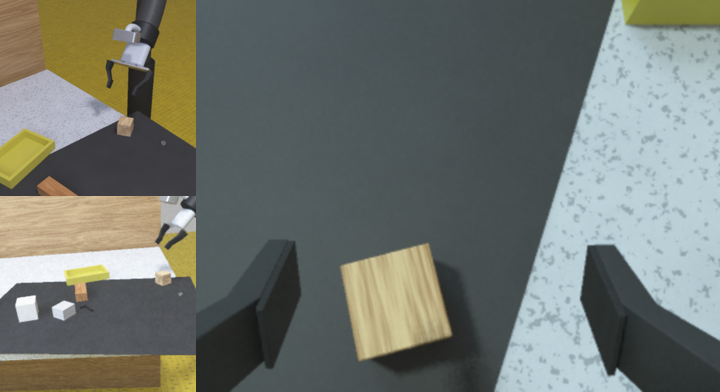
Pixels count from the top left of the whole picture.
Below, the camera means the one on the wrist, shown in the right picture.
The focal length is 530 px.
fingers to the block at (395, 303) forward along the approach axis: 6 centimeters
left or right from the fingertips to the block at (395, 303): left
